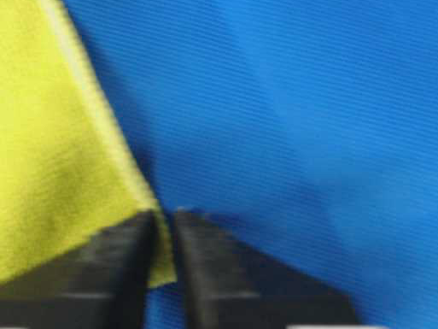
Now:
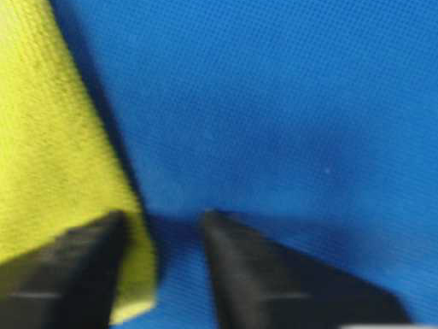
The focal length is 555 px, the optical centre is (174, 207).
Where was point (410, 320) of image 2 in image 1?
on the gripper
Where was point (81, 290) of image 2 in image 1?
on the gripper
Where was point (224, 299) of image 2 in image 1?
on the gripper
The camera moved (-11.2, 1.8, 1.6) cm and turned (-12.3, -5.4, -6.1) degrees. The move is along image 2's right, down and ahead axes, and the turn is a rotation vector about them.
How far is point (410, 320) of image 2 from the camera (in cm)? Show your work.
In image 1: it moves with the camera, so can't triangulate
Depth by eye ≈ 7.9 cm
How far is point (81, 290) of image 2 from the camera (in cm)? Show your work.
In image 1: it moves with the camera, so can't triangulate
Depth by eye ≈ 10.5 cm
